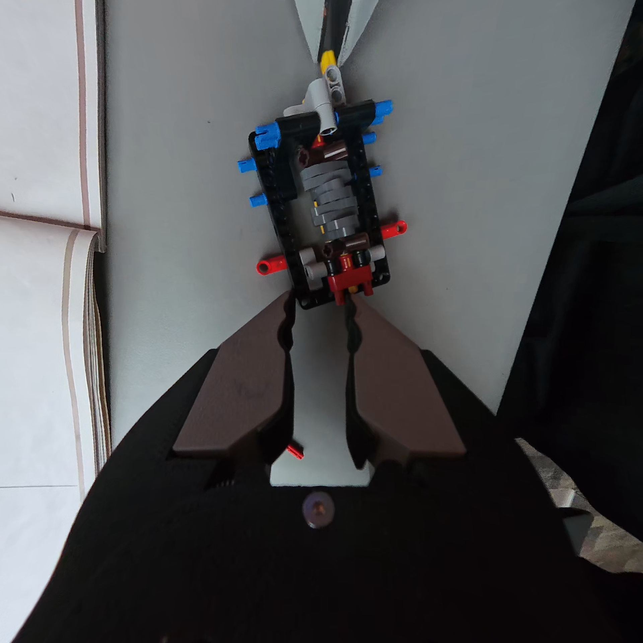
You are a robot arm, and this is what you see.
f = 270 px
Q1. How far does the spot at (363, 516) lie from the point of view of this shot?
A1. 4.9 centimeters

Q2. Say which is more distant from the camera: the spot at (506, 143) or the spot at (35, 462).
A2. the spot at (506, 143)

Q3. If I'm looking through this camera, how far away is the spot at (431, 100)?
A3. 15.5 centimeters

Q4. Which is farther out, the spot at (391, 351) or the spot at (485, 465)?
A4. the spot at (391, 351)

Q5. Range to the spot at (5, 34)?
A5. 10.0 centimeters

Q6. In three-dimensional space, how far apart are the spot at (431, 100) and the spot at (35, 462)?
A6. 28.1 centimeters

